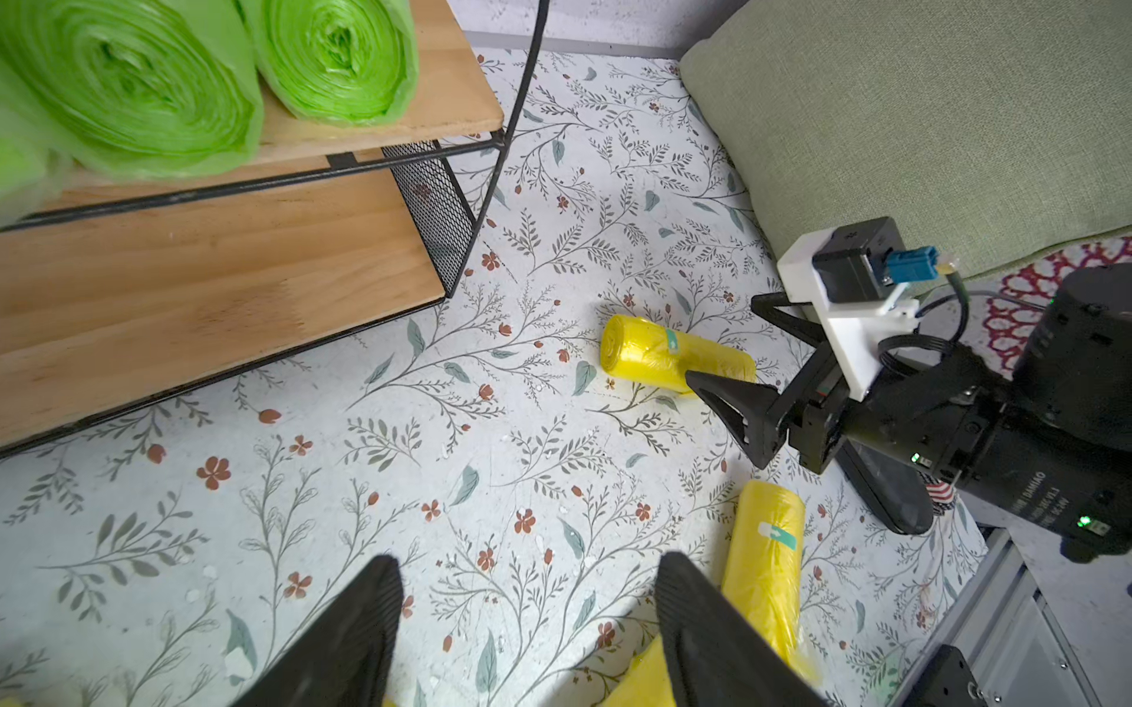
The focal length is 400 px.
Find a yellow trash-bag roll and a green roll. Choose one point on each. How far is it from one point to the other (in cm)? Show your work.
Yellow trash-bag roll: at (650, 354), depth: about 32.6 cm
Green roll: at (336, 50), depth: about 12.7 cm
Offset across the image: about 18.2 cm
Depth offset = 32.6 - 12.7 = 19.9 cm
Total distance = sqrt(offset across the image^2 + depth offset^2) = sqrt(18.2^2 + 19.9^2) = 27.0 cm
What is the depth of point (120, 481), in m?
0.215
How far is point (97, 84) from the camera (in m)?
0.099
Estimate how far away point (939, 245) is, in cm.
36.5
